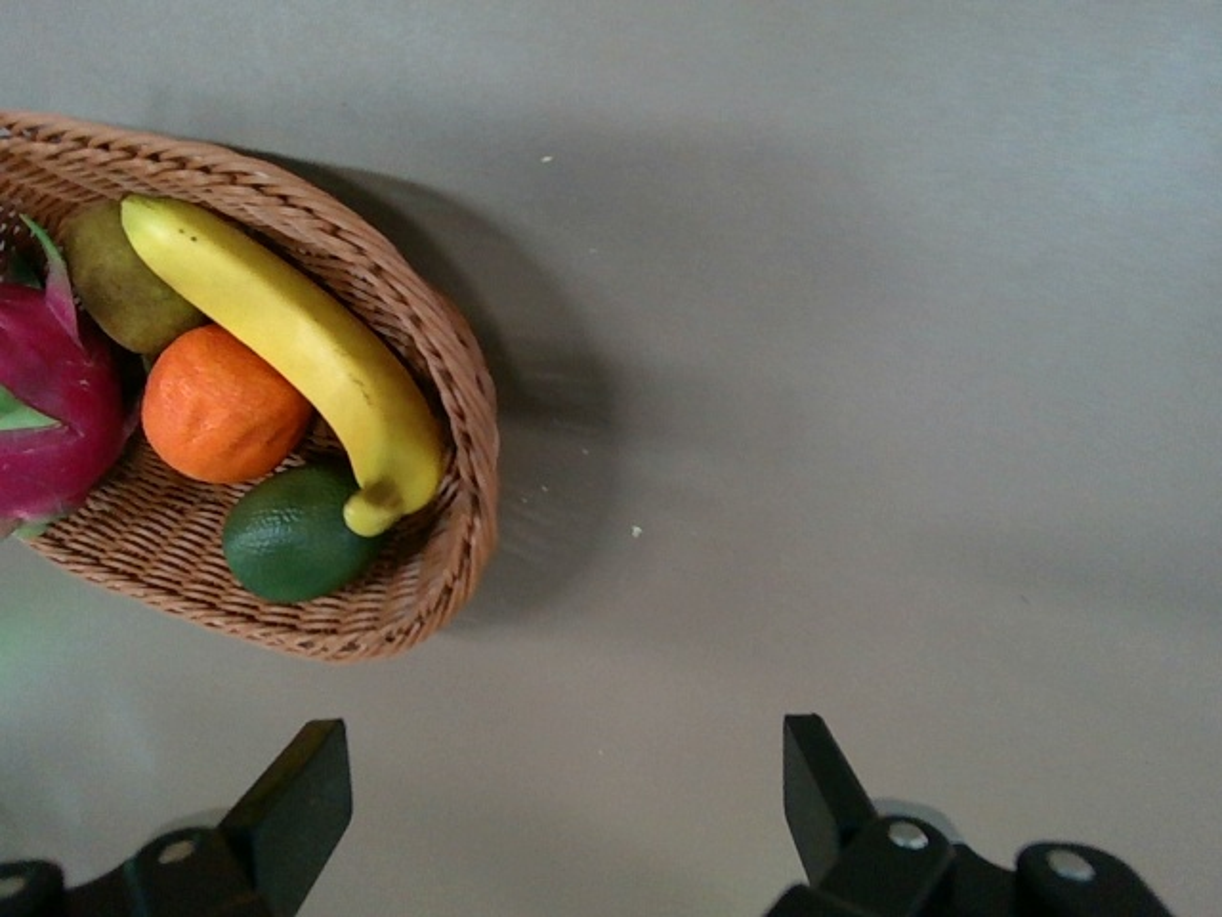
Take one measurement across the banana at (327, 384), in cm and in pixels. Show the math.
True size ~ 16.6 cm
Endpoints: (187, 203), (421, 505)
Size in the image = sqrt((421 - 187)**2 + (505 - 203)**2) = 382 px
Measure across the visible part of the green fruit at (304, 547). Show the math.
True size ~ 6.3 cm
Endpoints: (267, 478), (329, 592)
Size in the image = sqrt((329 - 267)**2 + (592 - 478)**2) = 130 px
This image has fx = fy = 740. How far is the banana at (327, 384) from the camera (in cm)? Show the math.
Depth = focal length * true size / size in the image = 740 * 16.6 / 382 = 32.2 cm
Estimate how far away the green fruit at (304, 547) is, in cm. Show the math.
Depth = focal length * true size / size in the image = 740 * 6.3 / 130 = 35.9 cm
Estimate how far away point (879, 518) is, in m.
0.335
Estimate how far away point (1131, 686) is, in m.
0.333
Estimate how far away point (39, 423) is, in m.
0.336
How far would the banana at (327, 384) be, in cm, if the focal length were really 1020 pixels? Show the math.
Depth = focal length * true size / size in the image = 1020 * 16.6 / 382 = 44.3 cm
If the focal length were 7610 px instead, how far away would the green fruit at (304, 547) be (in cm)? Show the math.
Depth = focal length * true size / size in the image = 7610 * 6.3 / 130 = 368.8 cm
